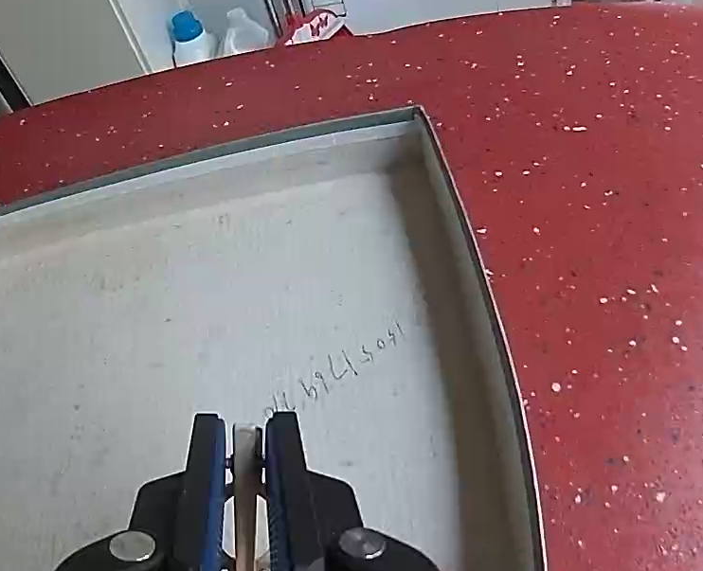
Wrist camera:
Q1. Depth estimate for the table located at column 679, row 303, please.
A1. 224 mm

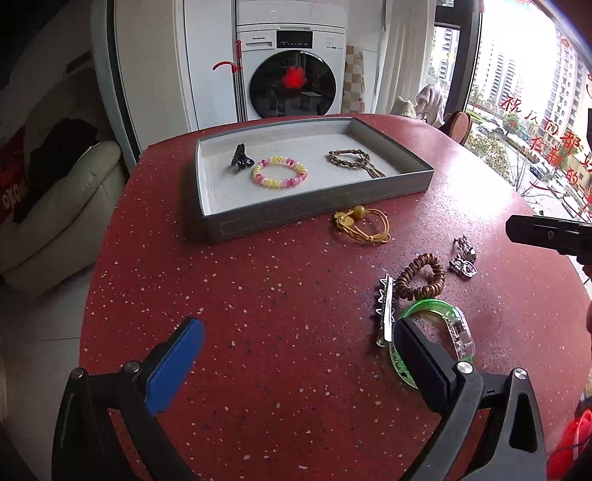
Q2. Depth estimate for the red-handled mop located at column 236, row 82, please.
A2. 778 mm

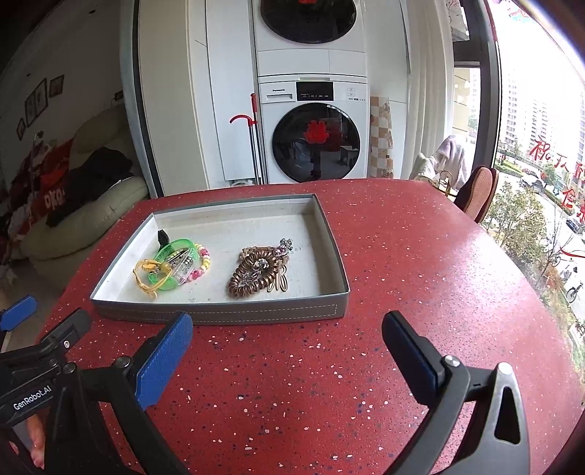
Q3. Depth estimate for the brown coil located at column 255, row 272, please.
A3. 244 mm

